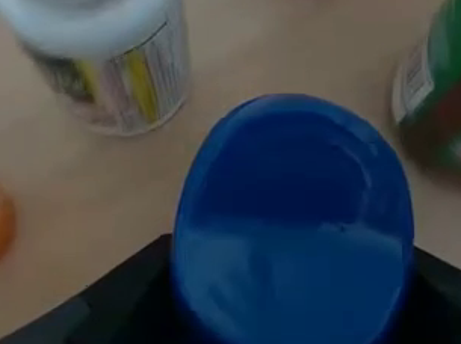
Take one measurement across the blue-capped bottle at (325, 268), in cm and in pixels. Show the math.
Actual span ≈ 3.8 cm
Endpoints: (170, 268), (411, 268)
Apparent span = 411 − 170 = 241 px
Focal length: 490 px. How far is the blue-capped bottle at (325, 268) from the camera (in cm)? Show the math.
Depth = focal length × actual span / apparent span = 490 × 3.8 / 241 = 7.7 cm
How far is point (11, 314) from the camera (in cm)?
16.1
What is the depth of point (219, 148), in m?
0.084
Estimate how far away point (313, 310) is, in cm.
7.5
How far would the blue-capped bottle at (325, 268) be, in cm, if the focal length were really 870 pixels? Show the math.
Depth = focal length × actual span / apparent span = 870 × 3.8 / 241 = 13.7 cm
